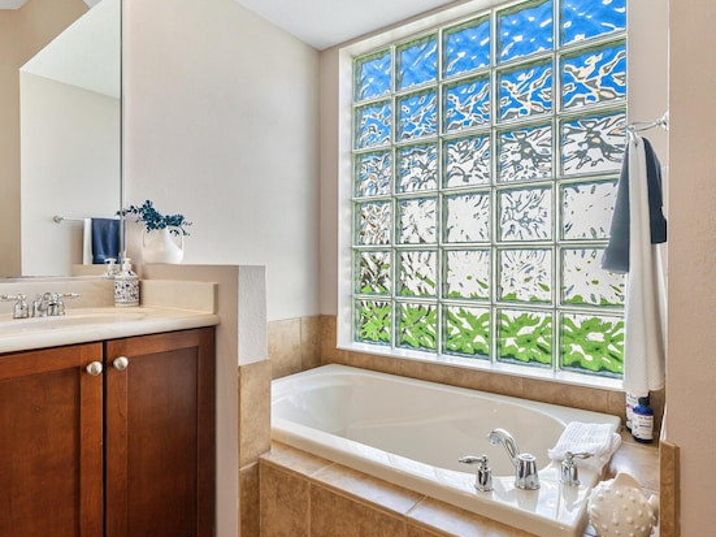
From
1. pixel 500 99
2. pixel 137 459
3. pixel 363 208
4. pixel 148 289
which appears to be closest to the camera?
pixel 137 459

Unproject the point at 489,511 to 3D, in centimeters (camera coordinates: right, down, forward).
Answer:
(34, 64, 111)

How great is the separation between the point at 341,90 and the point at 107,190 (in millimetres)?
1480

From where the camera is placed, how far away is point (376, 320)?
256 cm

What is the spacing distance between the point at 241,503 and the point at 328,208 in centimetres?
170

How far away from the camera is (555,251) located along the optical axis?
6.37 ft

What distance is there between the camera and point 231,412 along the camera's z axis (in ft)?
4.79

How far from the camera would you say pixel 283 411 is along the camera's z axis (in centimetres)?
205

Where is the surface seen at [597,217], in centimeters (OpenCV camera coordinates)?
(106, -22, 185)

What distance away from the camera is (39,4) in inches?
62.7

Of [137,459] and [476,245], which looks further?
[476,245]

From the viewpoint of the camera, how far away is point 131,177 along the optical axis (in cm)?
183

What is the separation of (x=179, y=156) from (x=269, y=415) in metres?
1.25

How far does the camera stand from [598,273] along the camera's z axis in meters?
1.86

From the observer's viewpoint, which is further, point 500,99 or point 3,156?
point 500,99

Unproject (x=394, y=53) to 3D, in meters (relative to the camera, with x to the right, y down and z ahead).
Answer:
(0.22, -1.27, 2.48)

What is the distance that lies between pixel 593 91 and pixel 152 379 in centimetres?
209

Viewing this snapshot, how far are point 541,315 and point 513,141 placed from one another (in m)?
0.86

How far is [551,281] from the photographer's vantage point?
1964 millimetres

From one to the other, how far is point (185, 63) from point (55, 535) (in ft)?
6.16

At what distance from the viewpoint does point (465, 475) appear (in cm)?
127

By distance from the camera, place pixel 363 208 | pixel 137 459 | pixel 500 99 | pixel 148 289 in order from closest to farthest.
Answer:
1. pixel 137 459
2. pixel 148 289
3. pixel 500 99
4. pixel 363 208

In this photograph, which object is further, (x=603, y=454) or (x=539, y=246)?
(x=539, y=246)
